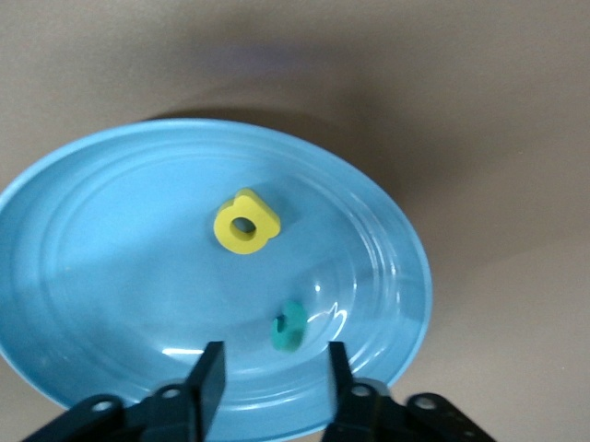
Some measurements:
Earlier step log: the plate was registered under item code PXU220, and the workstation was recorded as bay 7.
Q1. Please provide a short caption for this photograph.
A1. Gripper above a blue plate holding two small objects

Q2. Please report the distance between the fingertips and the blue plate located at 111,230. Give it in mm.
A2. 93mm

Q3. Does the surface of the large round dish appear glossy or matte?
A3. Glossy, with bright reflections

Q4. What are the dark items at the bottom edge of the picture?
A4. The gripper's black fingers

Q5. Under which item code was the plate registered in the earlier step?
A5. The plate was registered under item code PXU220.

